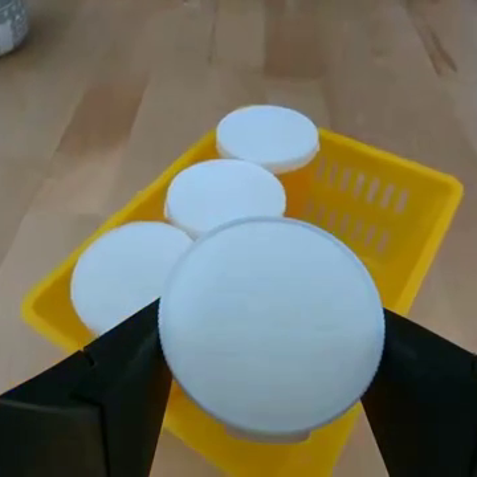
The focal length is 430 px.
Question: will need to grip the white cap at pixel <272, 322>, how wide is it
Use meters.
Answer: approx. 0.043m

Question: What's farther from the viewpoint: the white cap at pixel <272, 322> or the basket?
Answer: the basket

